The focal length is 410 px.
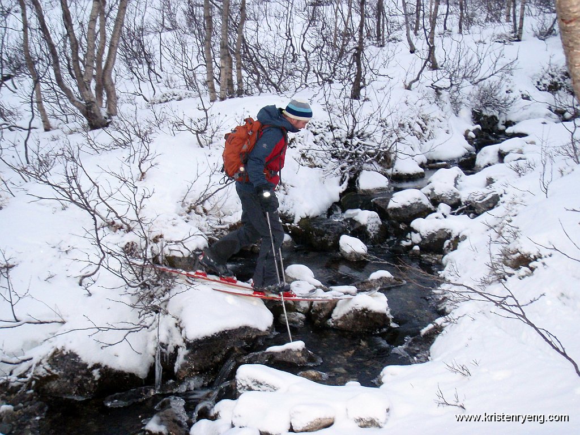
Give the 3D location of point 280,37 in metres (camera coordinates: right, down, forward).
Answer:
(-0.43, -8.28, 18.59)

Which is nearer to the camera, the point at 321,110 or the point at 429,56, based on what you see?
the point at 321,110

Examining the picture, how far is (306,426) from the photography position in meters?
3.06

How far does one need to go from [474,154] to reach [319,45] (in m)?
7.08

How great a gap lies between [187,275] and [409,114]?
1026cm

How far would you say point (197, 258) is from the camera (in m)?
6.01

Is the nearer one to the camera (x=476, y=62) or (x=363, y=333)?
(x=363, y=333)

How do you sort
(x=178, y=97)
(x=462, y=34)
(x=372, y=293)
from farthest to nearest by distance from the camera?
(x=462, y=34) → (x=178, y=97) → (x=372, y=293)

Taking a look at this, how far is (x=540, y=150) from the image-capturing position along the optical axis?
968 centimetres

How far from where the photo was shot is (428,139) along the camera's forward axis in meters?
13.1

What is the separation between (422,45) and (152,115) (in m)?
14.7

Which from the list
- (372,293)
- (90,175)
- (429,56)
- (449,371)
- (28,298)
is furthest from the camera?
(429,56)

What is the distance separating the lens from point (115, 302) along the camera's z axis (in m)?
5.10

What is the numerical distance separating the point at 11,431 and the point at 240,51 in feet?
40.2

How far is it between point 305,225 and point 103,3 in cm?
861

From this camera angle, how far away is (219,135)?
9.39 m

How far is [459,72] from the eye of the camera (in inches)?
604

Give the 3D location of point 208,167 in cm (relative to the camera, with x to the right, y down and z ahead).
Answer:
(-169, -104, 838)

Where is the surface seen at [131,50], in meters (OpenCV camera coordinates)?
(-7.49, -7.92, 19.16)

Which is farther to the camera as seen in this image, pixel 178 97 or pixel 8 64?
pixel 178 97

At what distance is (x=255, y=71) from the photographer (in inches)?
558

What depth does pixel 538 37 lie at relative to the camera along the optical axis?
1967cm

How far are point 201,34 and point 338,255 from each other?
15.3 meters
